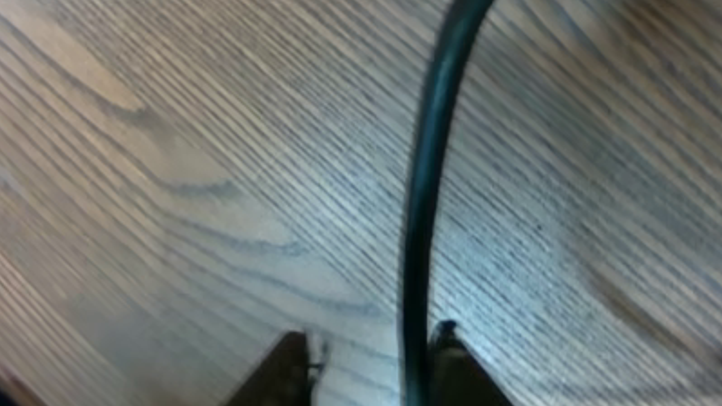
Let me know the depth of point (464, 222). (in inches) 6.6
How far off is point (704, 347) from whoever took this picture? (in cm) 15.3
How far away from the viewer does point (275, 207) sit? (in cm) 19.4
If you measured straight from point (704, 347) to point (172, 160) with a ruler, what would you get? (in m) 0.172
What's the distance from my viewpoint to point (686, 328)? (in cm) 15.3
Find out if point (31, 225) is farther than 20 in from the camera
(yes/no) no
